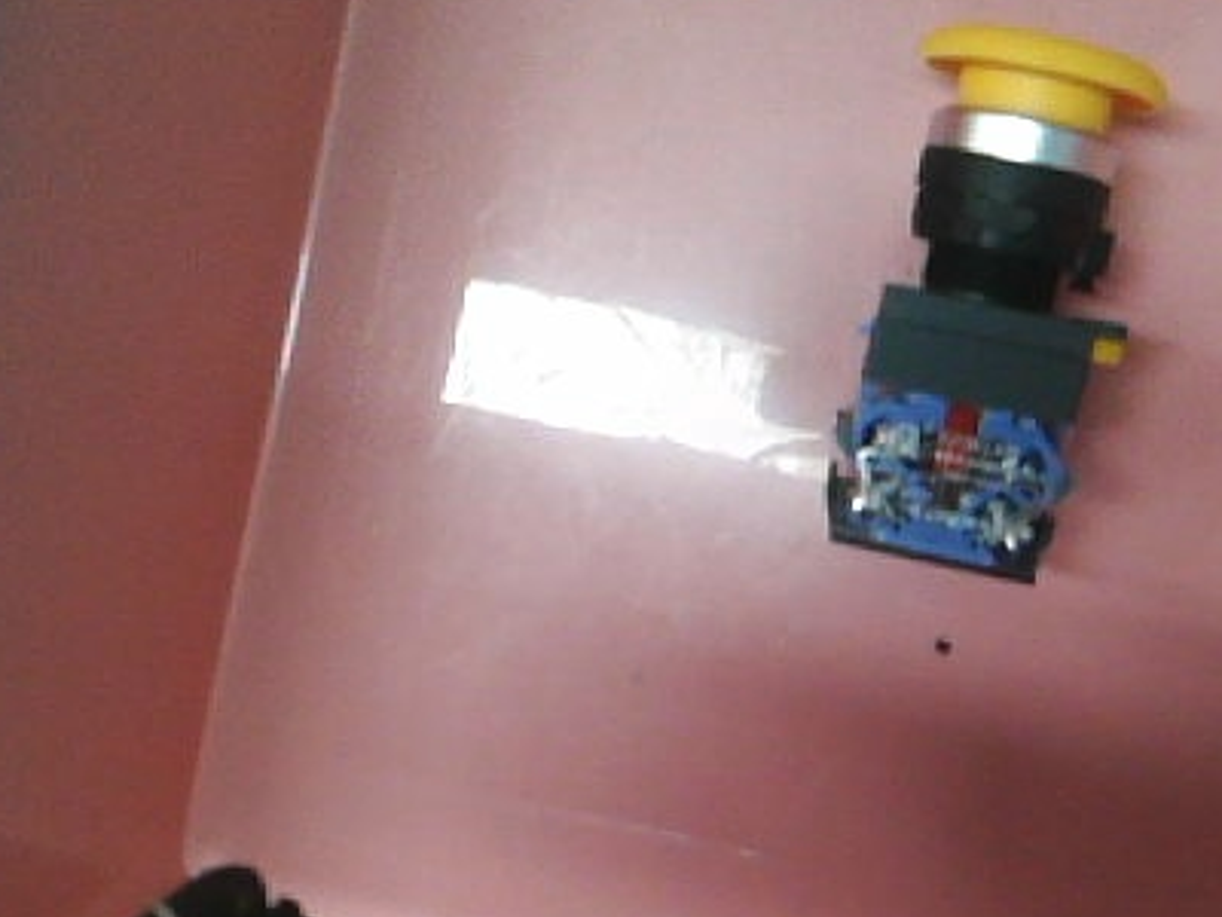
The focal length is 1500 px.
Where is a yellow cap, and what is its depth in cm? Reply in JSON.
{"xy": [1028, 71], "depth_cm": 21.5}
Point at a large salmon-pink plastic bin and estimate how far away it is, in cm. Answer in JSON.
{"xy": [820, 912], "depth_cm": 26.0}
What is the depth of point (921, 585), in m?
0.254
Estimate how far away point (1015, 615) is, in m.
0.254
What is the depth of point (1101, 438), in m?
0.251
